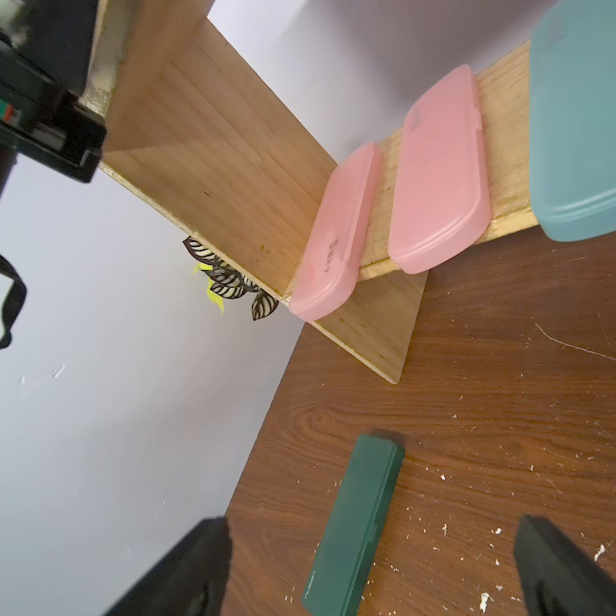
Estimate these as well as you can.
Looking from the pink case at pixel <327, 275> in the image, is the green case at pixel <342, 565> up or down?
Down
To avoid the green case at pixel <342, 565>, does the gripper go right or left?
Right
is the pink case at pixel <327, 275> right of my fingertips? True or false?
False
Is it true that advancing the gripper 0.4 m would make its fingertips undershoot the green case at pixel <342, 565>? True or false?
False
